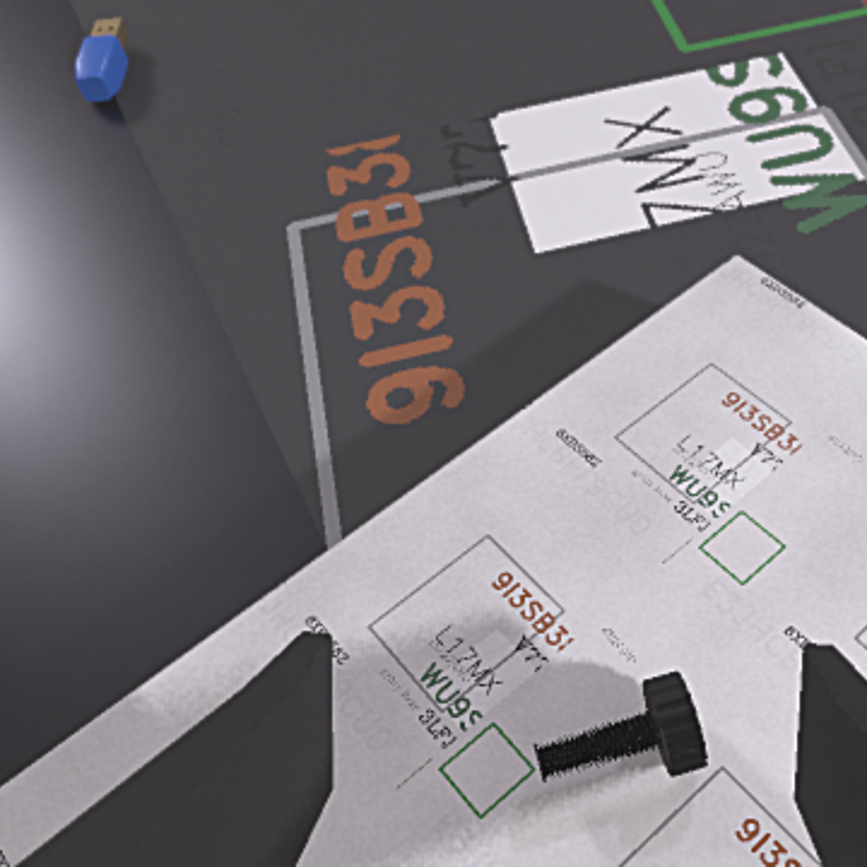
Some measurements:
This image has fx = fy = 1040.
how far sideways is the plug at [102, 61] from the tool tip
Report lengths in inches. left by 5.5 inches
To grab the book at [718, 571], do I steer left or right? right
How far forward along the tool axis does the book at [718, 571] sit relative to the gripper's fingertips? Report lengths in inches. 1.7 inches
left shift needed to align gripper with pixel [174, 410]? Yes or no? yes
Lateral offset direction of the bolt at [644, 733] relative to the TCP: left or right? right
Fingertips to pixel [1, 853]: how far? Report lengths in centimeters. 9.2 centimeters
